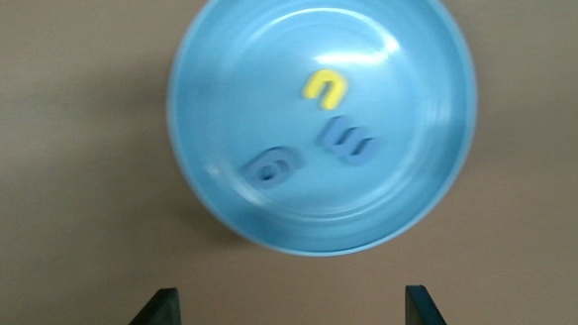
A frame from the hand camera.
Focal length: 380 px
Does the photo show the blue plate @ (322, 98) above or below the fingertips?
above

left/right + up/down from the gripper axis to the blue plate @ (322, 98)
0.6 in to the right and 3.3 in up

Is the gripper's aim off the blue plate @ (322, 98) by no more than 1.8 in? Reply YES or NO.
NO

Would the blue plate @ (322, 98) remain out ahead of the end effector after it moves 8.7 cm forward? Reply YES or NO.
YES

